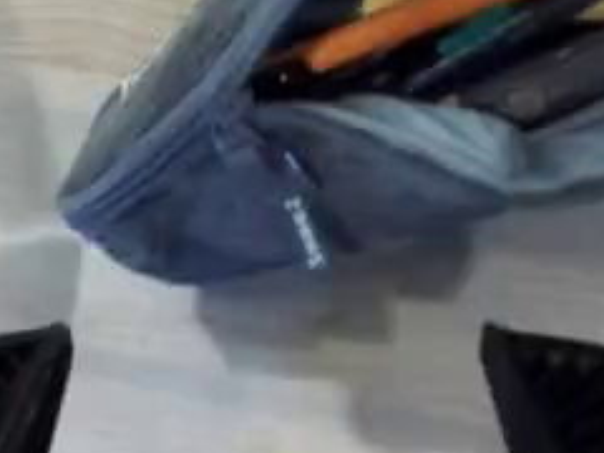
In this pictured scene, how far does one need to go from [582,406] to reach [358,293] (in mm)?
176

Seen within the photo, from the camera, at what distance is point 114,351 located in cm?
34.6

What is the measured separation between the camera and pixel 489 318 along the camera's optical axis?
1.034 ft

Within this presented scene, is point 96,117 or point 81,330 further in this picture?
point 81,330

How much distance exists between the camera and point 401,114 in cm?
24.0

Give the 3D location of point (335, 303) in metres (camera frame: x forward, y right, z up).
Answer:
(0.325, 0.012, -0.027)

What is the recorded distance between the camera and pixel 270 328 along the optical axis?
13.06 inches

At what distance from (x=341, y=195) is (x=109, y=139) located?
0.069 meters

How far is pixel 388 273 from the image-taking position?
320 mm

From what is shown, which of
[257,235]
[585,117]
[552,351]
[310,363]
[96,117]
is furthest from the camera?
[310,363]

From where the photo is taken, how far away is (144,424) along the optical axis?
34.8 cm

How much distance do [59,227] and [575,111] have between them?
0.188 meters

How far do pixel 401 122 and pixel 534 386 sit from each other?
97mm

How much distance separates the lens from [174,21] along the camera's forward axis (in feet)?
1.059

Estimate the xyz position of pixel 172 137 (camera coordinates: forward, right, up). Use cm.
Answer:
(23.8, -3.4, 2.3)

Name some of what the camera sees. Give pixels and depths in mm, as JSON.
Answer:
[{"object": "grey bag", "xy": [456, 66], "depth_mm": 261}]

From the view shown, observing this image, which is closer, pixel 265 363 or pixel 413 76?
pixel 413 76

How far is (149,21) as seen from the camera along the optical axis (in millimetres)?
325
